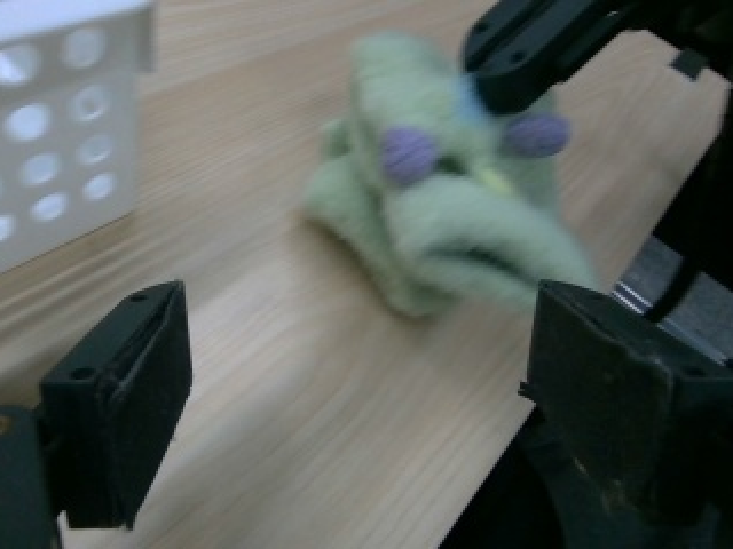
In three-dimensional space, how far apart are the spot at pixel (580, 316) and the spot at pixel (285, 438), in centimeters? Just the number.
8.9

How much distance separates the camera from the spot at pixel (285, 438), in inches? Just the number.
5.5

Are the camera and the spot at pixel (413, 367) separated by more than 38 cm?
no

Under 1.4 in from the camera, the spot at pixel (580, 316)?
no

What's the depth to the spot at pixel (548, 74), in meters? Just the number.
0.140

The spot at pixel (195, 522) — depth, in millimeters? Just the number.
120

